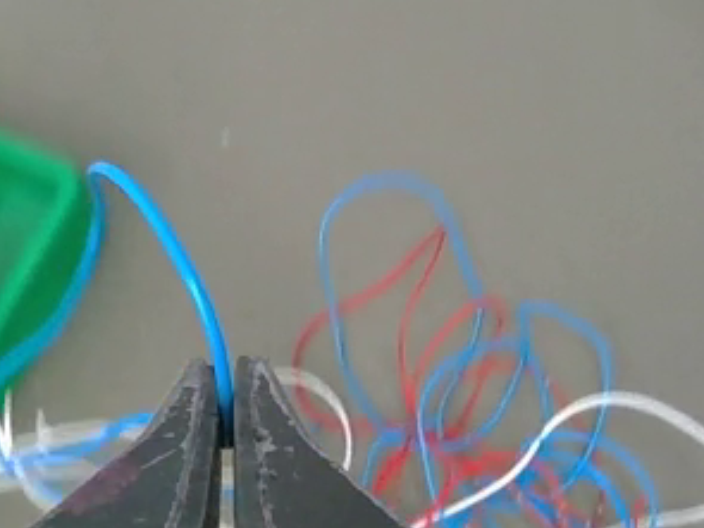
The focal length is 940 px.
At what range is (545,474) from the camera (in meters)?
0.45

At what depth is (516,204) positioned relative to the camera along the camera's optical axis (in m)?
0.50

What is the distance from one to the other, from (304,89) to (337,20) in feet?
0.17

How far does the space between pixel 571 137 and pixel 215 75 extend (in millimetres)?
224

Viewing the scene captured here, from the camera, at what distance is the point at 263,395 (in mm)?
124

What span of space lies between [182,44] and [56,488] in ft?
0.96

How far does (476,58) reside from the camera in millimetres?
539

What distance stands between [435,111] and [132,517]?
0.47 m

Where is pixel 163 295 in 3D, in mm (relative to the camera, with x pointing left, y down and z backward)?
(110, 18, -538)

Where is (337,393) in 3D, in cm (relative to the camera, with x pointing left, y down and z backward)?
(0.8, 6.6, -48.8)

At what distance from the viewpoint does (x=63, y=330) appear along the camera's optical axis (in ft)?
1.80

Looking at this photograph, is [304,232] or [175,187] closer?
[304,232]

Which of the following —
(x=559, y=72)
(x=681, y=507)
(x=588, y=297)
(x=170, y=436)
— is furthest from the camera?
(x=559, y=72)

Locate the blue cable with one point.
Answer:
[170,244]

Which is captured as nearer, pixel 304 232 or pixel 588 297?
pixel 588 297

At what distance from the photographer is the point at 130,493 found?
0.294 feet

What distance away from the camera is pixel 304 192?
53.8cm

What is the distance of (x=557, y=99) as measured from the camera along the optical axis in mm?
516
